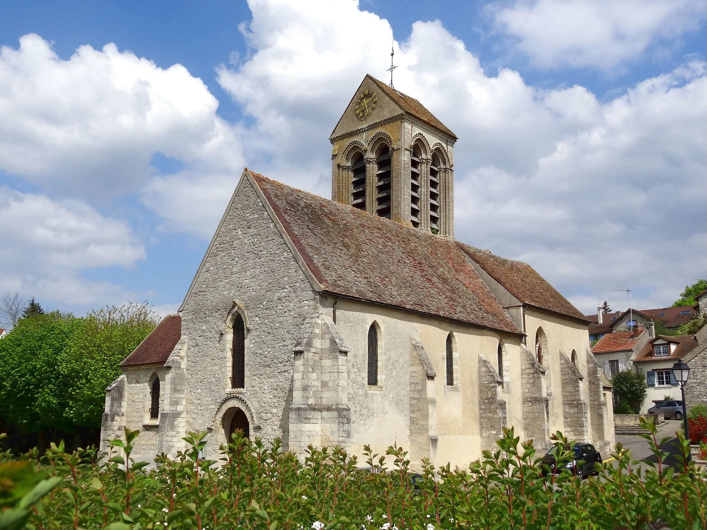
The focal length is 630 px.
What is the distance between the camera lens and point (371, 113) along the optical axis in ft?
106

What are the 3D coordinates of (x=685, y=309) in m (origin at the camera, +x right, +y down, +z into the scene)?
(39.34, 5.29, 74.00)

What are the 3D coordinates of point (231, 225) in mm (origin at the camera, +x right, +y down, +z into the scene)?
(-4305, -1402, 21984)

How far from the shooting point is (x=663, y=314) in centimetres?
7388

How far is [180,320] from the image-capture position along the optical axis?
27547 millimetres

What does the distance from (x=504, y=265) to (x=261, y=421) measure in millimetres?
18024

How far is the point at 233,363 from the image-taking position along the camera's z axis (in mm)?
20703

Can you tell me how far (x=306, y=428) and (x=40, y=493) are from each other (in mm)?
16142

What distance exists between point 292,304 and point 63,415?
67.4 ft

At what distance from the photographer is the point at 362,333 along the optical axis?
19516 millimetres

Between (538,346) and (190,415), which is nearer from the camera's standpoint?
(190,415)

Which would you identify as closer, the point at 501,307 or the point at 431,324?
the point at 431,324

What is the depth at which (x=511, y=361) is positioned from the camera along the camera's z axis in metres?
25.7

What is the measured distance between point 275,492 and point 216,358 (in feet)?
53.4

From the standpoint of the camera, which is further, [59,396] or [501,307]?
[59,396]

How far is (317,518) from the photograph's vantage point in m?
5.09

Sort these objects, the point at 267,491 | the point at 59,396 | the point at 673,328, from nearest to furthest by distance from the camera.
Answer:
the point at 267,491 → the point at 59,396 → the point at 673,328

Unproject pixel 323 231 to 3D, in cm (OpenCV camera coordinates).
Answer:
(-106, -118, 2211)

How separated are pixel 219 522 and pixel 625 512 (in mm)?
2661

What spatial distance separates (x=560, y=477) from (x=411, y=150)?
27115 mm

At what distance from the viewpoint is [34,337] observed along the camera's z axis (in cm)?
3656

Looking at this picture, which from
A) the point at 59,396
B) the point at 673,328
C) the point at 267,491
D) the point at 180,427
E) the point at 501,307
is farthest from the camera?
the point at 673,328

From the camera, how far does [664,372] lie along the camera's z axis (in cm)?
4916
